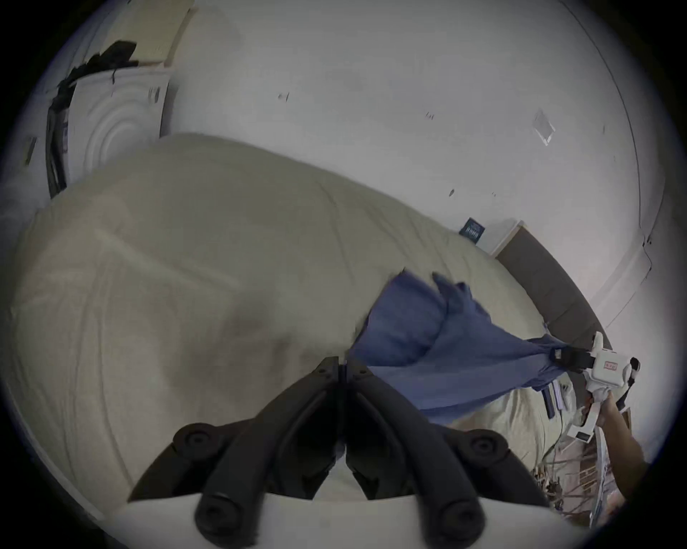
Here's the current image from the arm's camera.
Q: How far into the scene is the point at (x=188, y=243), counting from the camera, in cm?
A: approx. 24.7 centimetres
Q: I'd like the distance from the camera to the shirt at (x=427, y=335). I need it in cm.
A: approx. 31.1 centimetres
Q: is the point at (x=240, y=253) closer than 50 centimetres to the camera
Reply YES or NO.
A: YES
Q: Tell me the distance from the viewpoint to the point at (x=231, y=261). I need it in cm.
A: approx. 26.4 centimetres
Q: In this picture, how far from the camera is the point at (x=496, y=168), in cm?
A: approx. 84.3 centimetres
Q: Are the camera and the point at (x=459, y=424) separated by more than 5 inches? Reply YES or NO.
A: YES
